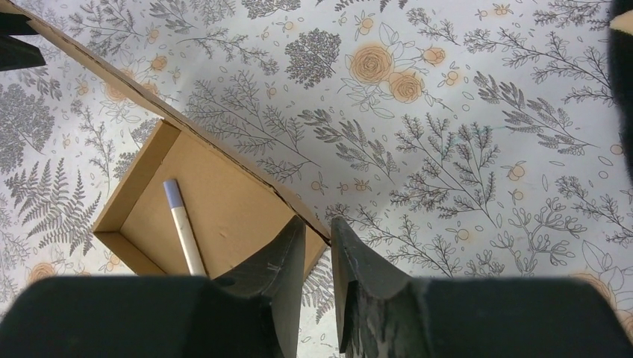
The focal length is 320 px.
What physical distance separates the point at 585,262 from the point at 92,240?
46.8cm

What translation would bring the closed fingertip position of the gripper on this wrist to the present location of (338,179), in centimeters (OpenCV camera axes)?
(1.8, -2.1, 15.0)

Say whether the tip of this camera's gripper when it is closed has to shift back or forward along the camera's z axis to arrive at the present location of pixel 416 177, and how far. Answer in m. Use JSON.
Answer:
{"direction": "forward", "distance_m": 0.136}

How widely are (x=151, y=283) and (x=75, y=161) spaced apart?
43.2 centimetres

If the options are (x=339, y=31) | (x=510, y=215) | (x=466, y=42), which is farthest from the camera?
(x=339, y=31)

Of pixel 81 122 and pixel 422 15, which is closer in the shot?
pixel 422 15

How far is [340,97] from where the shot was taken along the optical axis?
1.018 feet

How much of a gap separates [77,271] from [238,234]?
197mm

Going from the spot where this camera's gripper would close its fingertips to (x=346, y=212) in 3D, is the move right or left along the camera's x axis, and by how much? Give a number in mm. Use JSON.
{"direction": "right", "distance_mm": 25}

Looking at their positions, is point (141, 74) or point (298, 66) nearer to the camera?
point (298, 66)

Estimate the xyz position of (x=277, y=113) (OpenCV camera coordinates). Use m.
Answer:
(-0.042, -0.069, 0.322)

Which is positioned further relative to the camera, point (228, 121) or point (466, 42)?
point (228, 121)

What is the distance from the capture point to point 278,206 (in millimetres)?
306

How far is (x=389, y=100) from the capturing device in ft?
0.982

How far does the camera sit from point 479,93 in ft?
0.927

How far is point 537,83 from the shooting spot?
273 millimetres

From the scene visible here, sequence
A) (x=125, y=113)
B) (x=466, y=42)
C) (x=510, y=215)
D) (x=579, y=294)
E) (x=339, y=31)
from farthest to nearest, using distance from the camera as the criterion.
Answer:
(x=125, y=113) > (x=339, y=31) > (x=466, y=42) > (x=510, y=215) > (x=579, y=294)

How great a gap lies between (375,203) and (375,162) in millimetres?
37

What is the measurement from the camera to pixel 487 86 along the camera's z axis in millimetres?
282

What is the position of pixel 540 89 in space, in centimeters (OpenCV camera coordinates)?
(18.8, -7.9, 27.2)

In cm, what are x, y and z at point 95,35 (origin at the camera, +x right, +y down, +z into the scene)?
(-27.5, -18.0, 39.1)

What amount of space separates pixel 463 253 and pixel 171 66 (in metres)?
0.355

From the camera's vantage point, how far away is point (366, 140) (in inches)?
11.77

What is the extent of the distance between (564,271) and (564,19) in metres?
0.213

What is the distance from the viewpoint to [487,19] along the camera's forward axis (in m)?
0.290

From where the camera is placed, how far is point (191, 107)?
34.6 centimetres

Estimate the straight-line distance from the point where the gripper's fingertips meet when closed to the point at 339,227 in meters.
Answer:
0.026
